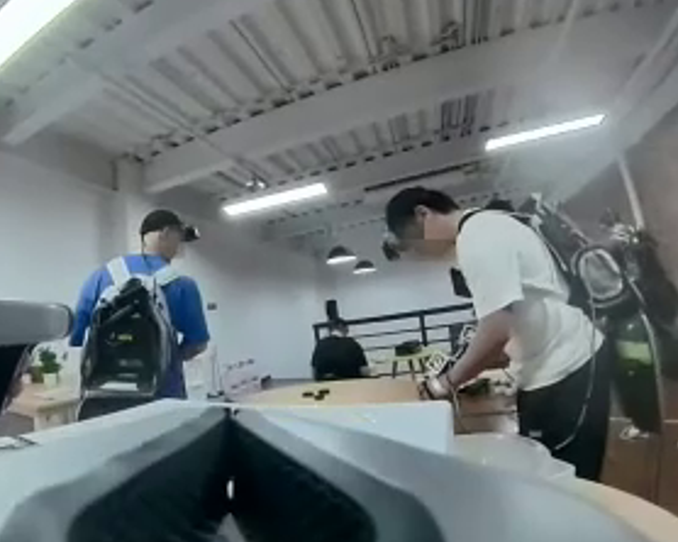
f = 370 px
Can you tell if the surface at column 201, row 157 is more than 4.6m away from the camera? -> no
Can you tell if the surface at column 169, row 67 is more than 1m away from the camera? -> yes
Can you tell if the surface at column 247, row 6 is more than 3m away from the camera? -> no
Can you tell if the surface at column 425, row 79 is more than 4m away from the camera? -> no
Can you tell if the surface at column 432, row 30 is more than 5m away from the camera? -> no
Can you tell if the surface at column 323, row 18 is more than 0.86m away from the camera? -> yes
